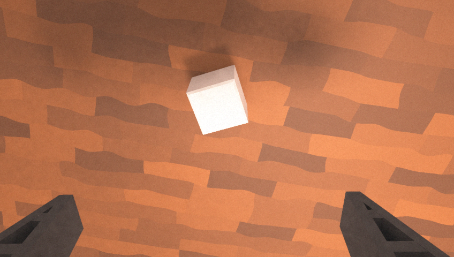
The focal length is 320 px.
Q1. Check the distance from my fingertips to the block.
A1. ~59 millimetres

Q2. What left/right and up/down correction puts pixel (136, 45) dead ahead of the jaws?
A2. left by 42 millimetres, up by 38 millimetres

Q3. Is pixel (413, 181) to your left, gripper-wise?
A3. no

